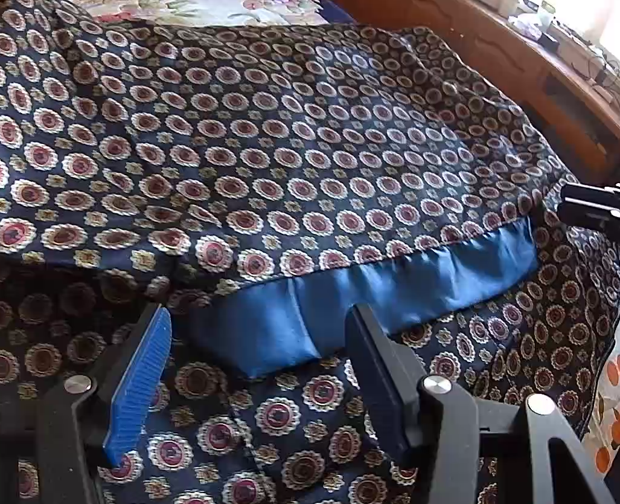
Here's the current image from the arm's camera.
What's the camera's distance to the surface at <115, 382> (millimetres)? about 69 mm
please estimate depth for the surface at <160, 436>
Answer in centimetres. about 10.8 cm
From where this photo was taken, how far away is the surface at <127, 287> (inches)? about 4.7 in
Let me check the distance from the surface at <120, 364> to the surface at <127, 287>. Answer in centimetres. about 5.0 cm
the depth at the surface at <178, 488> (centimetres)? about 9.9 cm
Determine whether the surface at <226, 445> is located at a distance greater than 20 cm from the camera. no
